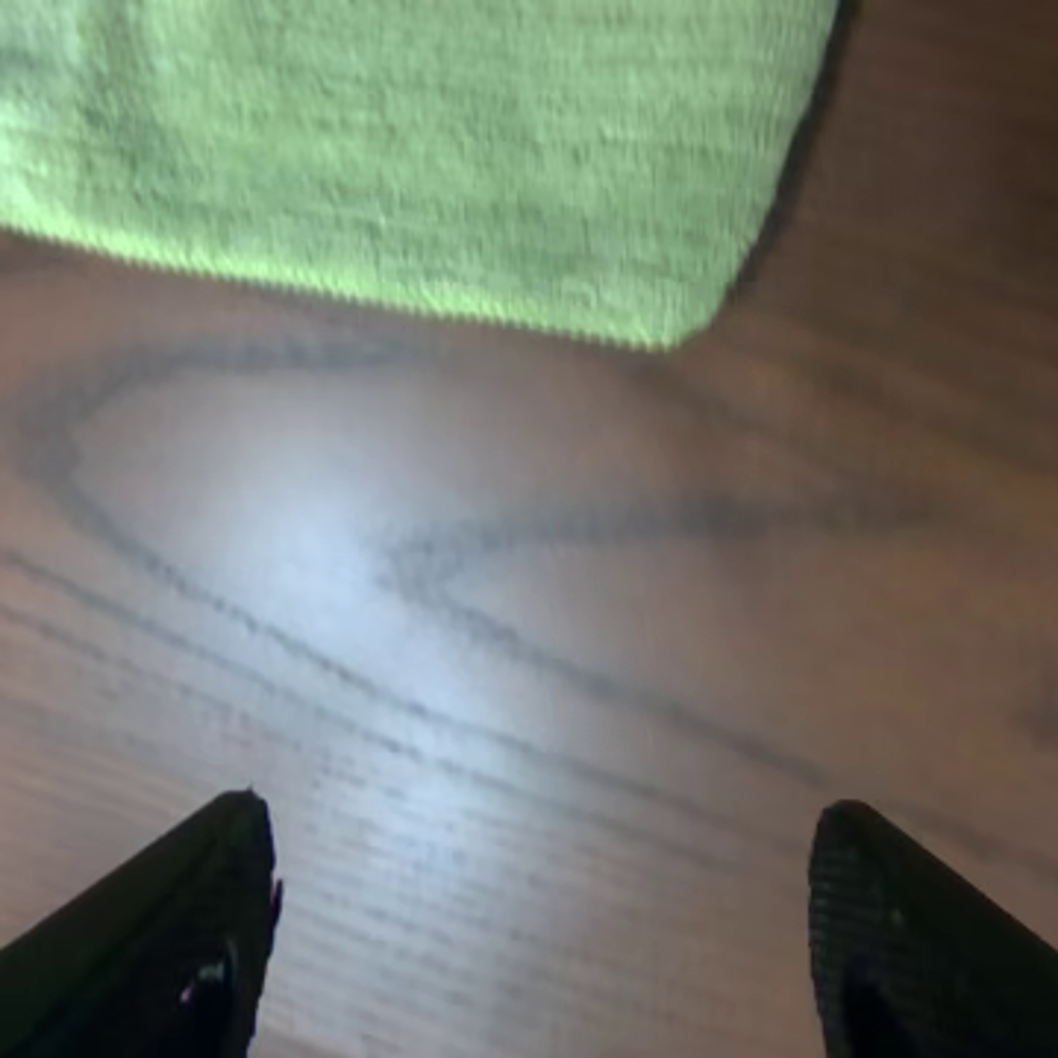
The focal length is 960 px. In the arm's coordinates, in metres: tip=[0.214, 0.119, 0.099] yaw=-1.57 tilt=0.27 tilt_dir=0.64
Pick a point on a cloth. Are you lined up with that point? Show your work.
Cloth: pixel (492, 160)
Going straight down, the gripper lands at: (626, 575)
Error right in the picture ≈ -0.028 m
Error up in the picture ≈ 0.084 m
Picture right, in the arm's axes = (cos(yaw), sin(yaw)) = (cos(-1.57), sin(-1.57)) = (0.001, -1.000)
Picture up, in the arm's axes = (-sin(yaw), cos(yaw)) = (1.000, 0.001)
Move = error right × picture right + error up × picture up = -0.028 × (0.001, -1.000) + 0.084 × (1.000, 0.001) = (0.084, 0.028) m
Goal = tip + move = (0.214, 0.119) + (0.084, 0.028) = (0.298, 0.147) m
Length of the move = √(0.084² + 0.028²) = 0.089 m
Lined up (within 0.02 m)? 0.089 ≥ 0.02, so no
